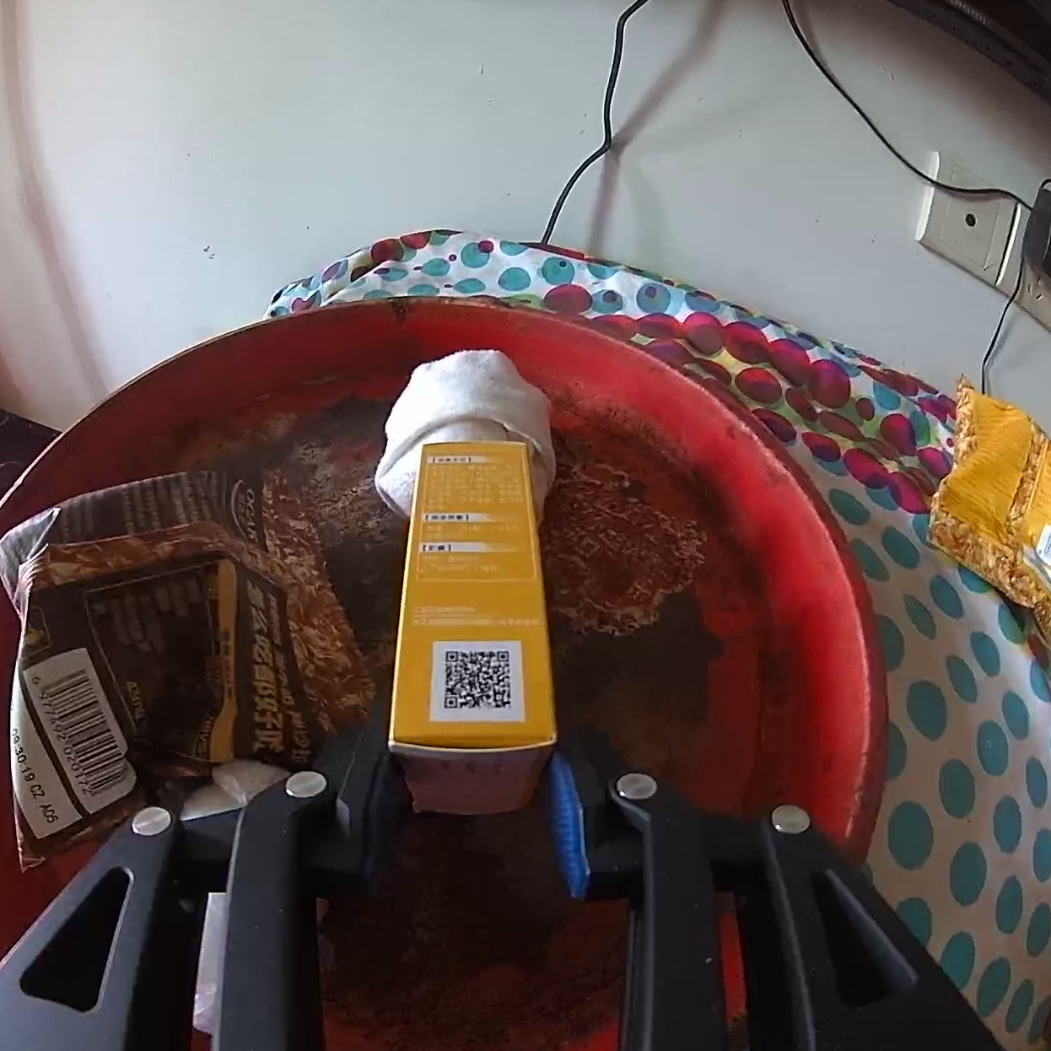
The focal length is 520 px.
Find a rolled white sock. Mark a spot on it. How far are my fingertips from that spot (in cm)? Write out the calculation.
Where the fingertips would meet: at (467, 684), depth ≈ 13.1 cm
Rolled white sock: at (469, 406), depth ≈ 15.9 cm
Forward = object depth - fingertip depth = 15.9 - 13.1 = 2.8 cm
Right of the fingertips ≈ 0.1 cm
Down from the fingertips ≈ -7.9 cm
Total distance = √(forward² + right² + down²) = √(2.8² + 0.1² + (-7.9)²) = 8.4 cm
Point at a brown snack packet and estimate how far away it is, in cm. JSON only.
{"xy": [154, 606], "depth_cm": 10.5}
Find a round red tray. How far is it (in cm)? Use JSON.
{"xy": [838, 606], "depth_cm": 12.6}
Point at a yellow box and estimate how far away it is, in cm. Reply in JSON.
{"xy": [472, 591], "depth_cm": 10.6}
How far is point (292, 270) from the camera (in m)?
0.505
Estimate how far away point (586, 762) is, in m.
0.084
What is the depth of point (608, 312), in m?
0.315
